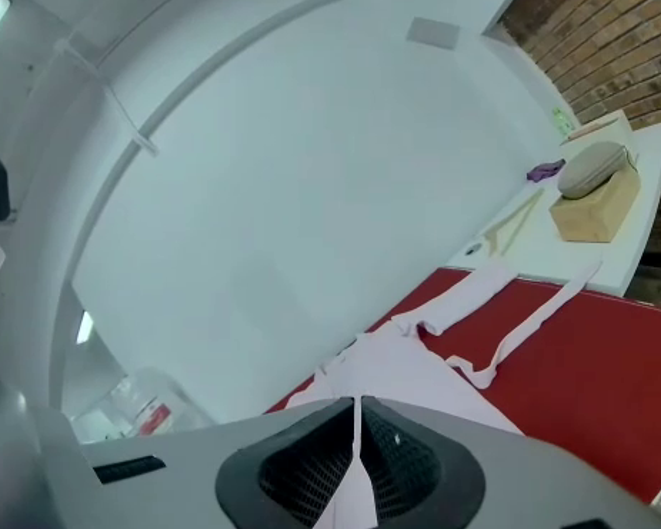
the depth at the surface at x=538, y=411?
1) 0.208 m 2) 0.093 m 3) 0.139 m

3

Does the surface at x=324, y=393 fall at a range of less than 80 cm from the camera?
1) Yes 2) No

1

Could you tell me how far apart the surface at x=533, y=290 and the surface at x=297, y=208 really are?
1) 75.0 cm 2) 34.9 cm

1

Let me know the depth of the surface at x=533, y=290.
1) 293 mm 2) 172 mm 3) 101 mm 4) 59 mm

1

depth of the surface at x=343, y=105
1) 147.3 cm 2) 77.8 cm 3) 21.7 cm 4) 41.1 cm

2

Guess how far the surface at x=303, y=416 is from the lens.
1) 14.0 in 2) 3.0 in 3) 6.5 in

2

